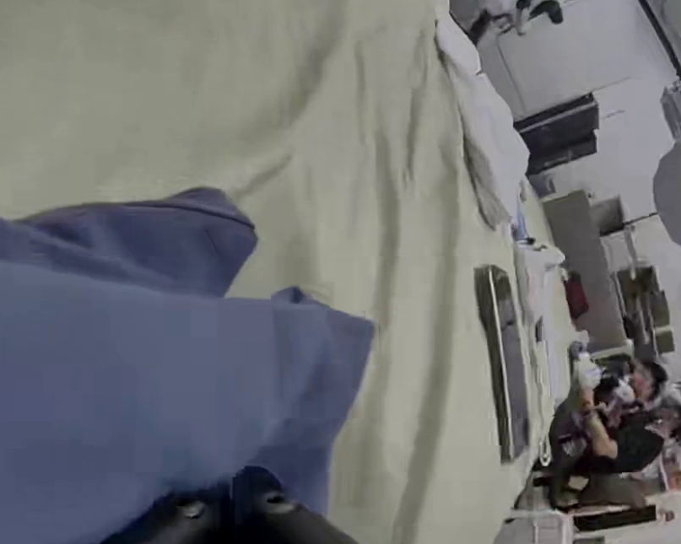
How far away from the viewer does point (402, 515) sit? It's about 21.5 cm away.
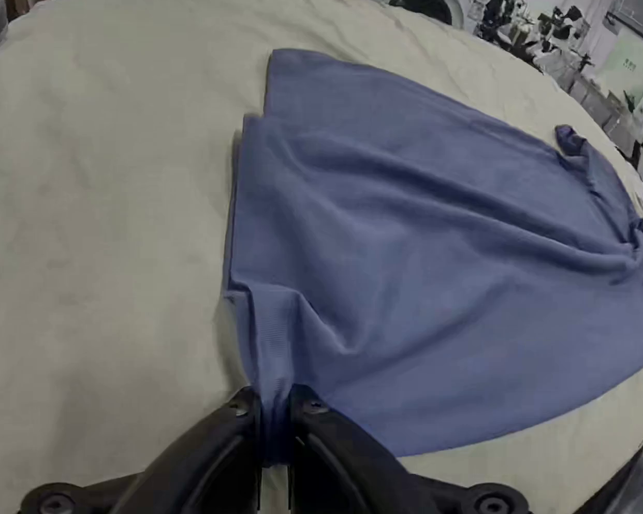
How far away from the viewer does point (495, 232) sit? It's about 21.9 cm away.
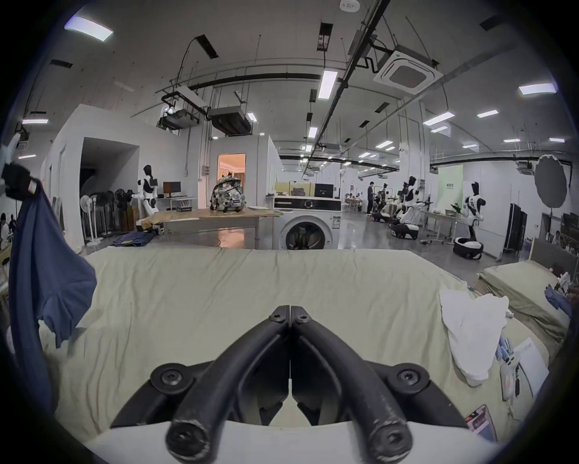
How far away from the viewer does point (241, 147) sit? It's about 584.2 cm away.
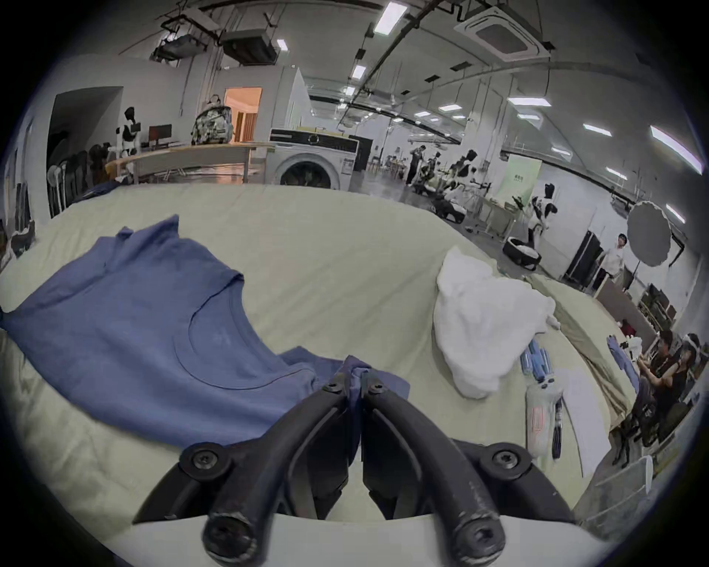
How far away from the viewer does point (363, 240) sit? It's about 47.8 cm away.
